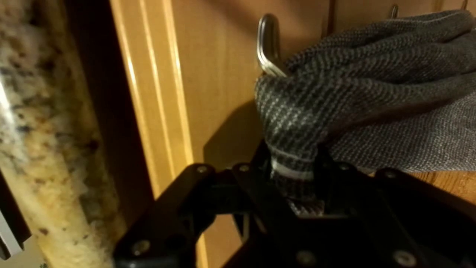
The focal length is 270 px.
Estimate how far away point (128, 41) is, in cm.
11.7
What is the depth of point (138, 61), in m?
0.120
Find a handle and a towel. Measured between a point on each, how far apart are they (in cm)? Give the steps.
Handle: at (268, 42), depth: about 14.6 cm
Towel: at (366, 89), depth: about 13.8 cm
Gap in the image plane: about 5.5 cm
Depth gap = 14.6 - 13.8 = 0.8 cm
Distance = sqrt(gap in the image plane^2 + depth gap^2) = sqrt(5.5^2 + 0.8^2) = 5.6 cm
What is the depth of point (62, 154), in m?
0.099
